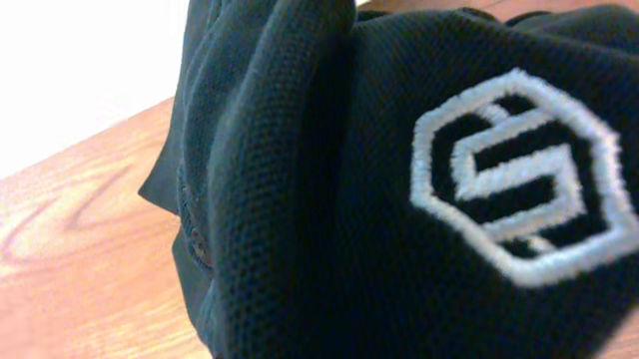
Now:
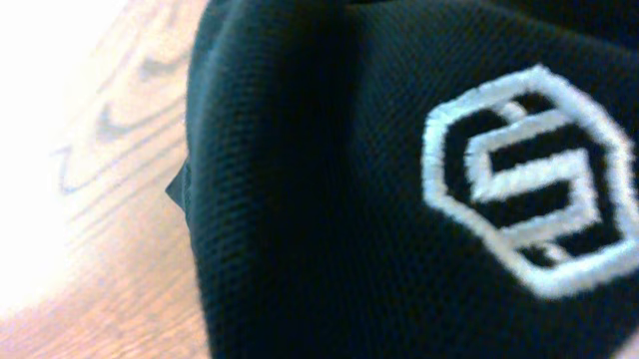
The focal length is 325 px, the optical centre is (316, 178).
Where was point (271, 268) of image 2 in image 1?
moved
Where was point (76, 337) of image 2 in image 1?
[151, 312]
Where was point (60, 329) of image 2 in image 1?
[128, 305]
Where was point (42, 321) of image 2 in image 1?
[102, 297]
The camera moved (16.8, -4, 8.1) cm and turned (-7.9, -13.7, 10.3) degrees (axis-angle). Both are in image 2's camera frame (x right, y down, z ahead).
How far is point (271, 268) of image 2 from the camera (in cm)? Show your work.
Match in image 1: it moved, so can't triangulate
Depth ≈ 6.1 cm
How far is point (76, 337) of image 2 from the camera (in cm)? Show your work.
Match in image 1: (151, 312)
Lens distortion: small
With the camera's turn undone = (151, 312) rotated by (7.9, 13.7, -10.3) degrees = (264, 271)
Shift in x = 264 - 76 = 188 px
Pixels from centre = 264 - 316 = -52 px
Depth = (focal length × move right - pixels from centre × move ahead) / shift = (325 × 16.8 - (-52) × 8.1) / 188 = (5460 - (-421.2)) / 188 = 5881.2 / 188 = 31.3 cm
